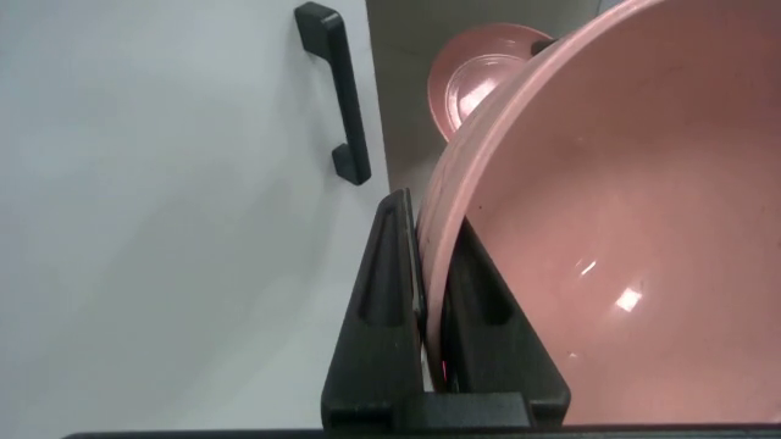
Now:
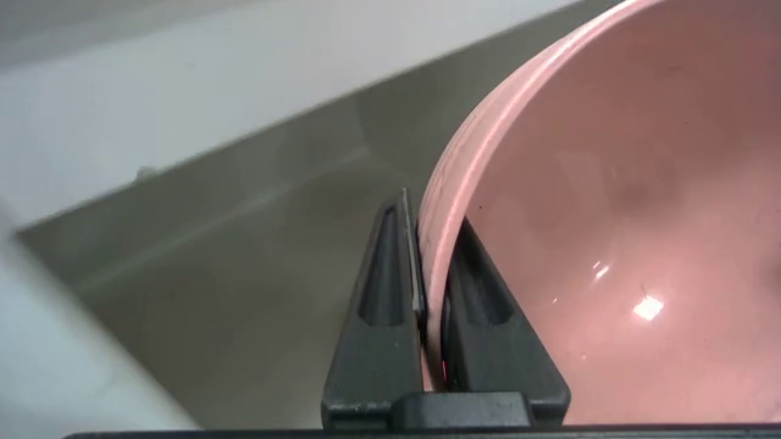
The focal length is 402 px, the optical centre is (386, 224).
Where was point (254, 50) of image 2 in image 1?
out of view
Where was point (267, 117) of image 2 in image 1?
out of view
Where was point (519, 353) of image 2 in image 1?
on the gripper
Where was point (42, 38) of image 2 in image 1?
out of view
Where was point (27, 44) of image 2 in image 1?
out of view
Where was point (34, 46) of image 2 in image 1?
out of view
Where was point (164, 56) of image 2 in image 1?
out of view
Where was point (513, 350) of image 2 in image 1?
on the gripper
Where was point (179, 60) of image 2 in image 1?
out of view
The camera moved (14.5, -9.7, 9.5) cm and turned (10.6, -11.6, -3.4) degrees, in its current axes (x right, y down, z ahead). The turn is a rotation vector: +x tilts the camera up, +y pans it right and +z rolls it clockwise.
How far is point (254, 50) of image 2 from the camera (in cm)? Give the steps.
Match in image 1: out of view, so can't triangulate
Estimated depth ≈ 13.5 cm
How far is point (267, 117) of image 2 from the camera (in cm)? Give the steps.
Match in image 1: out of view, so can't triangulate
Estimated depth ≈ 15.3 cm
